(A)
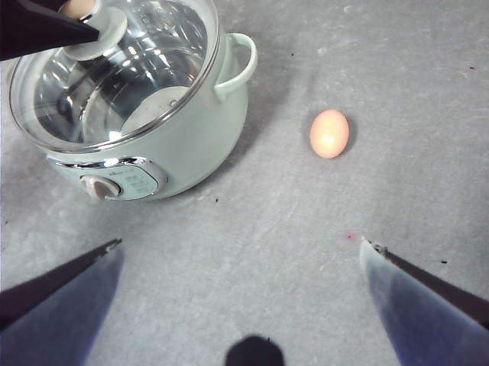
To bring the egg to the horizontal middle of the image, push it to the left.
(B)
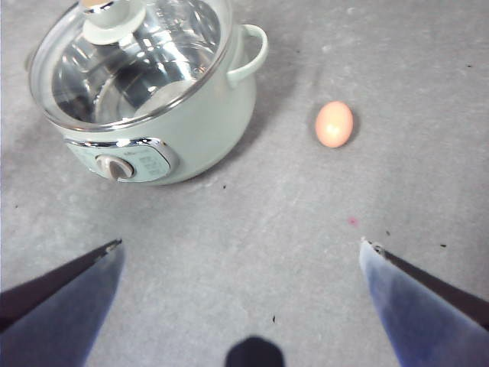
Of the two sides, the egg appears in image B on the right.
